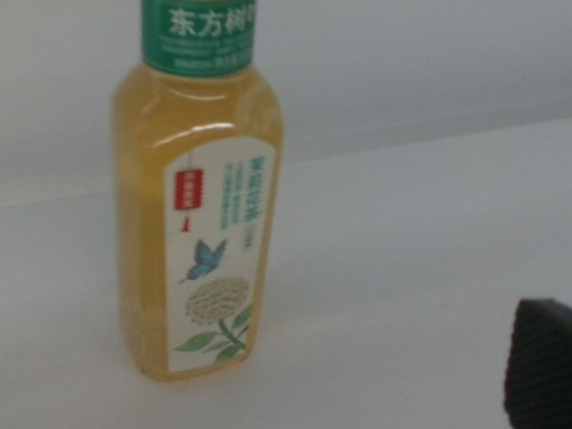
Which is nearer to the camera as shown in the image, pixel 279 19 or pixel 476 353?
pixel 476 353

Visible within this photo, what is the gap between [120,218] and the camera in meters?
0.28

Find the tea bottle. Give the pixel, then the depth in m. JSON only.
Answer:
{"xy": [197, 183], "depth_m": 0.247}

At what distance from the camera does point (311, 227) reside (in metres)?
0.42

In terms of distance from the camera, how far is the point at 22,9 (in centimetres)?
38.2

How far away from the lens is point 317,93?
506 mm

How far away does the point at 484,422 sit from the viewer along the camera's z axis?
12.70 inches

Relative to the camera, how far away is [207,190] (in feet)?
0.82

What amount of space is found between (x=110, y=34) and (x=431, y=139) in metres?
0.28

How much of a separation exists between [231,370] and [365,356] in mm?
67

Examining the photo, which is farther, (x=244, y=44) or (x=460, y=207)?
(x=460, y=207)

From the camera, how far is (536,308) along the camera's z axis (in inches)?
4.51

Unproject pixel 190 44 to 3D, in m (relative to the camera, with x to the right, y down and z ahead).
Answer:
(-0.032, -0.057, 0.226)

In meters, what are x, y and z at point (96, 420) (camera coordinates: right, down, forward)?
(-0.082, 0.090, 0.295)

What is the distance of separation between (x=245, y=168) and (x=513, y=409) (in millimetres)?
148

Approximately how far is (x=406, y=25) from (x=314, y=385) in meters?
0.29

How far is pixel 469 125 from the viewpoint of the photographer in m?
0.59

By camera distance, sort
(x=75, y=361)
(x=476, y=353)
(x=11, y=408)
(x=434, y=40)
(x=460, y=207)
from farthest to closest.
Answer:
(x=434, y=40)
(x=460, y=207)
(x=476, y=353)
(x=75, y=361)
(x=11, y=408)
